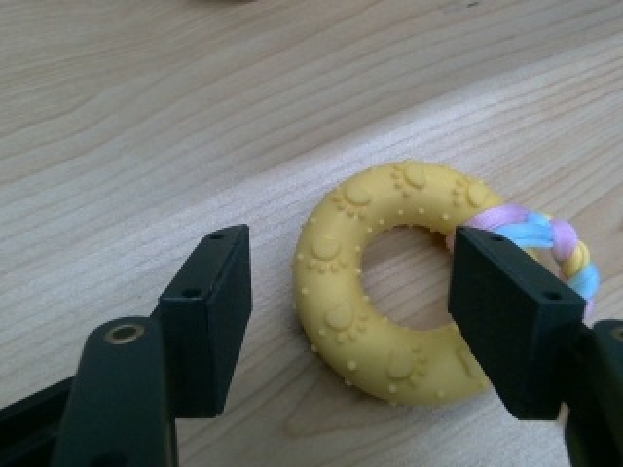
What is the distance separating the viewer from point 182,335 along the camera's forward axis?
0.069m

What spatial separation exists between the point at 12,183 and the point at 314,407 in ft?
0.388

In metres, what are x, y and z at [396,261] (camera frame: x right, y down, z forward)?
(0.027, 0.009, 0.134)

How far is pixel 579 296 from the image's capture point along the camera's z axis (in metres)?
0.069

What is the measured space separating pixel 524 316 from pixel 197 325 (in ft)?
0.178

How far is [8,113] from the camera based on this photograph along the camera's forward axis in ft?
0.476

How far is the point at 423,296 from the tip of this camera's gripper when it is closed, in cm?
3.2

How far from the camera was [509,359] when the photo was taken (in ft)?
0.244

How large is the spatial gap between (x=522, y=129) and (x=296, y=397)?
12.4cm

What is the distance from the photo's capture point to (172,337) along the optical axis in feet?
0.228

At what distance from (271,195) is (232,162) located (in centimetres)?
1.8

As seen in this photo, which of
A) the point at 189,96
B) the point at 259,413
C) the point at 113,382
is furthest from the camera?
the point at 189,96

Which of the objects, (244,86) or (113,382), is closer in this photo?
(113,382)

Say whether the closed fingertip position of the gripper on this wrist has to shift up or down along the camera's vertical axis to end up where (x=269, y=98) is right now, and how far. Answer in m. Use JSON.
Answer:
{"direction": "up", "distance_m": 0.057}

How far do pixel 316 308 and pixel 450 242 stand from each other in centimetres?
4.2

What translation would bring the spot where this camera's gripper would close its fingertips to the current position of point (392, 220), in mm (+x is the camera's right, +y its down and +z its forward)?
(14, -11, 8)

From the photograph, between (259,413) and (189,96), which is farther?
(189,96)

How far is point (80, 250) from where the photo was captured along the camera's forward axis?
0.129 metres

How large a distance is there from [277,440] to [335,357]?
0.029 meters

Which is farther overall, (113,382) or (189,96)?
(189,96)

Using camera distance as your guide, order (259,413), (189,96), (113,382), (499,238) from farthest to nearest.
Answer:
1. (189,96)
2. (259,413)
3. (499,238)
4. (113,382)

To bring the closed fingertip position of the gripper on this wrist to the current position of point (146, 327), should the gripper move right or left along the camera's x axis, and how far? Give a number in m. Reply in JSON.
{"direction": "left", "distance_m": 0.036}

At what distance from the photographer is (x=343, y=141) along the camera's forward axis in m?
0.149

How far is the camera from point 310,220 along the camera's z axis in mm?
119

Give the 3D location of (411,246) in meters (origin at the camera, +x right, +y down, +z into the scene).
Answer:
(0.032, 0.004, 0.135)

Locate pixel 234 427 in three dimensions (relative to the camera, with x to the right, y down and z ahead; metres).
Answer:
(-0.021, 0.053, 0.114)

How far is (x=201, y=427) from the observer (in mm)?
114
